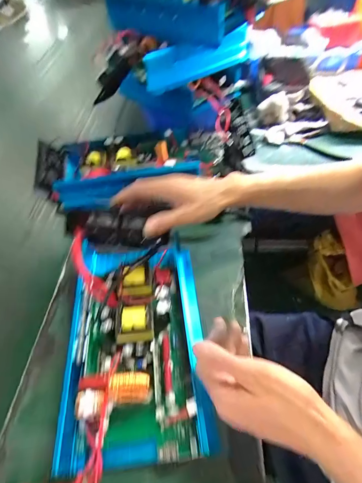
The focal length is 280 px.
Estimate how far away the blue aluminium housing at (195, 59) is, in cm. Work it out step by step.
Endpoints: (146, 76), (248, 40)
Actual size ~ 20.9 cm
Size in the image = sqrt((248 - 146)**2 + (76 - 40)**2) = 108 px
Distance = focal length * actual size / size in the image = 280 * 20.9 / 108 = 54.2 cm
